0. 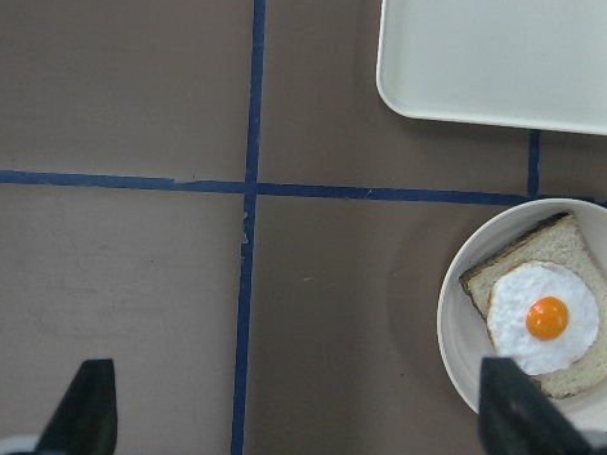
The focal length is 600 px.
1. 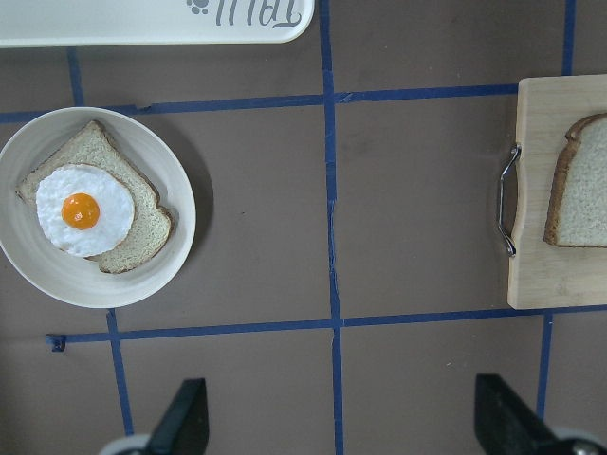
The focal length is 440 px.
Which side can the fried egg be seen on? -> Left.
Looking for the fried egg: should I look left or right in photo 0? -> Right.
